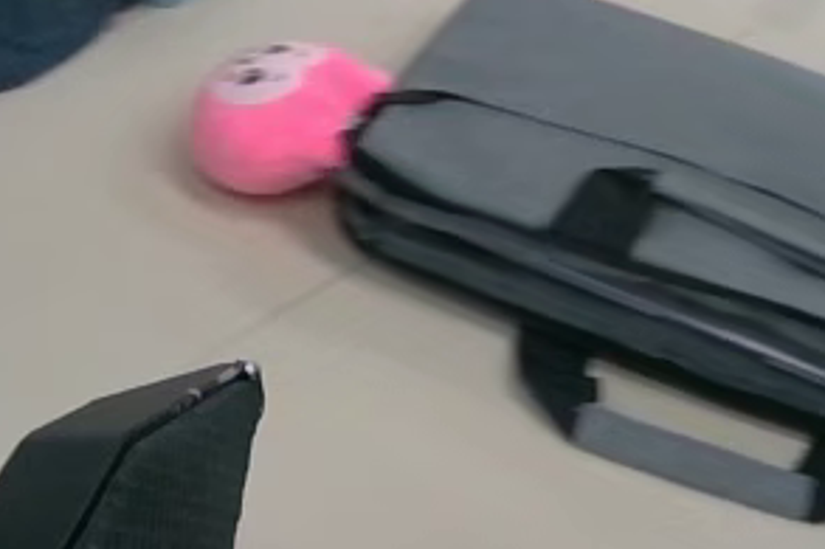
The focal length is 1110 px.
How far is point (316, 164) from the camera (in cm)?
50.2
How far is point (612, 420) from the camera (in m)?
0.453
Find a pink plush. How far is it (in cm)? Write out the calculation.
Position in the image: (277, 111)
Opposite edges: (192, 119), (356, 119)
Size in pixels = 356 - 192 = 164 px
Actual size ≈ 7.5 cm
Depth = focal length * actual size / size in pixels = 1110 * 7.5 / 164 = 50.8 cm
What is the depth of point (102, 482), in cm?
7.1
